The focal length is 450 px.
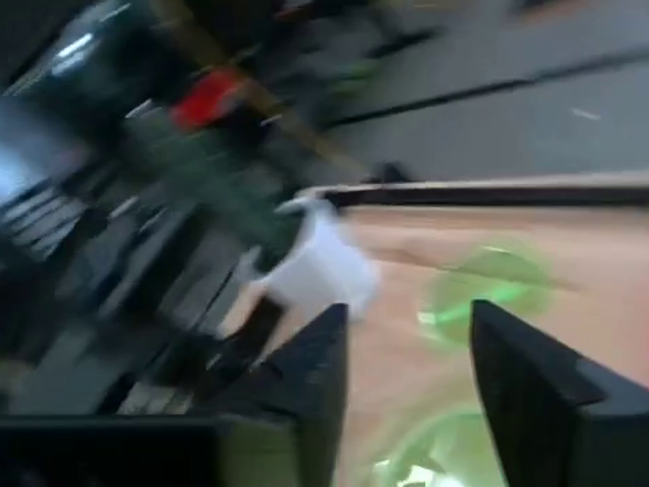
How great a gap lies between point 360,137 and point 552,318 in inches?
112.39

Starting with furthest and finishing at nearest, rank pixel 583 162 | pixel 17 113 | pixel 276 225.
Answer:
pixel 583 162, pixel 17 113, pixel 276 225

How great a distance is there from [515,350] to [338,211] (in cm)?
75.3

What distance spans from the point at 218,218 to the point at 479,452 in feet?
1.245

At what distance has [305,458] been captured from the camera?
0.063m

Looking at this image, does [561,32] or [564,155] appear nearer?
[564,155]

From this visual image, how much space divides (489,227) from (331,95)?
11.410 ft

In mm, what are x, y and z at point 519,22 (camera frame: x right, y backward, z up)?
(1146, -2504, 1301)

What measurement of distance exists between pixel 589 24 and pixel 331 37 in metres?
2.145

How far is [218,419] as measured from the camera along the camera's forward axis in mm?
37

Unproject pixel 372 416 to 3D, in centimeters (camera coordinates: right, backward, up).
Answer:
(5.6, -50.2, -19.6)

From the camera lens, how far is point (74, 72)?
311.9cm

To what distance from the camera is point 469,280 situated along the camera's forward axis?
0.508 metres

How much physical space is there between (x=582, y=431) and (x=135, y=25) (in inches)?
148.23

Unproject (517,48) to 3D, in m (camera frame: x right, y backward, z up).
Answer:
(1.070, -2.356, 1.078)

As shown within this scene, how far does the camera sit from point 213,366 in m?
0.731

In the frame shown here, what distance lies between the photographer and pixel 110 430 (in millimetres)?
37

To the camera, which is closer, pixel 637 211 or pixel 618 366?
pixel 618 366

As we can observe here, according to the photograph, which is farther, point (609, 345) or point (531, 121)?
point (531, 121)

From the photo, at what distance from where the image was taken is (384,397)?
1.657 feet

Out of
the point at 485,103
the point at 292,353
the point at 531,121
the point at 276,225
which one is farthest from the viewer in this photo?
the point at 485,103

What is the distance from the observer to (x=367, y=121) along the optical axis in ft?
10.555

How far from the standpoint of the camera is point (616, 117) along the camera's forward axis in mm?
1601
